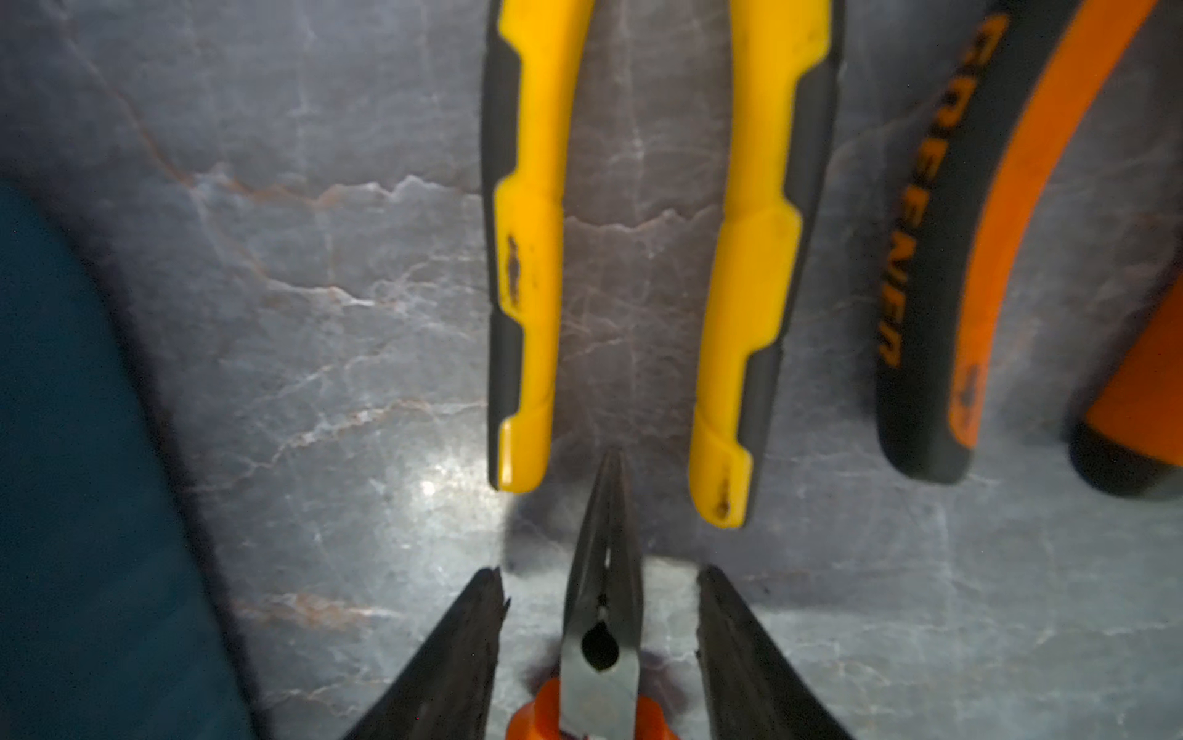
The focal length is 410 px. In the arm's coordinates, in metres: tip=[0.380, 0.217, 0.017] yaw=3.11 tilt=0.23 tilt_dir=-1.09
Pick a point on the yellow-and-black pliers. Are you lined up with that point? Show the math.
Yellow-and-black pliers: at (786, 34)
Going straight down, the gripper lands at: (597, 596)
Gap right in the image ≈ 0.025 m
Gap up in the image ≈ 0.098 m
Image right, in the arm's axes = (cos(yaw), sin(yaw)) = (cos(3.11), sin(3.11)) = (-1.000, 0.032)
Image up, in the arm's axes = (-sin(yaw), cos(yaw)) = (-0.032, -1.000)
Move = gap right × image right + gap up × image up = 0.025 × (-1.000, 0.032) + 0.098 × (-0.032, -1.000) = (-0.028, -0.097) m
Goal = tip + move = (0.380, 0.217) + (-0.028, -0.097) = (0.352, 0.120) m
Distance to move = √((-0.028)² + (-0.097)²) = 0.101 m
Lined up (within 0.02 m)? 0.101 ≥ 0.02, so no
